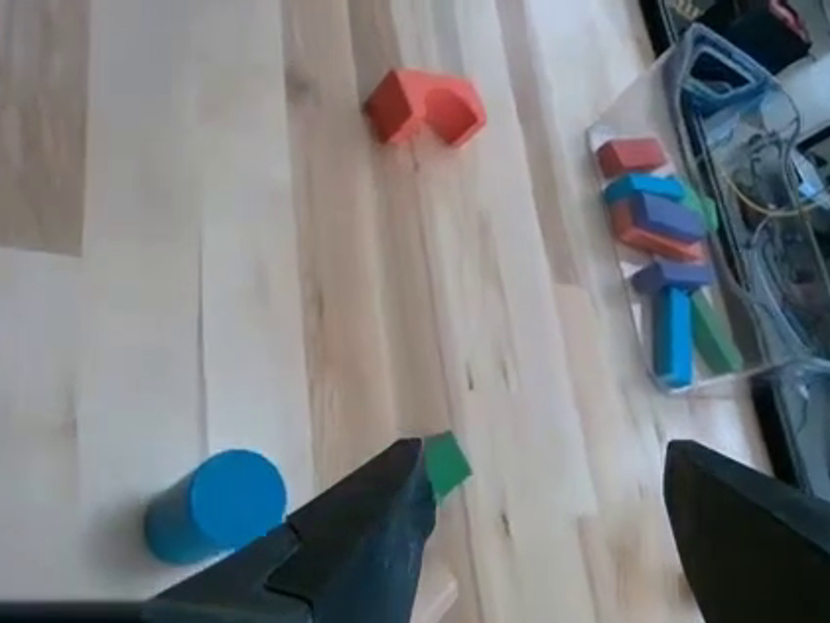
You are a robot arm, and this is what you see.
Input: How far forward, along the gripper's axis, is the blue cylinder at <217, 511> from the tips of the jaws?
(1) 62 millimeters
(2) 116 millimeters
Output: (1) 62 millimeters
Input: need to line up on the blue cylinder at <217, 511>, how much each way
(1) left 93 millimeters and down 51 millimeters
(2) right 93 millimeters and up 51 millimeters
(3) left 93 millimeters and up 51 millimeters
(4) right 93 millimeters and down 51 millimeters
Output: (1) left 93 millimeters and down 51 millimeters
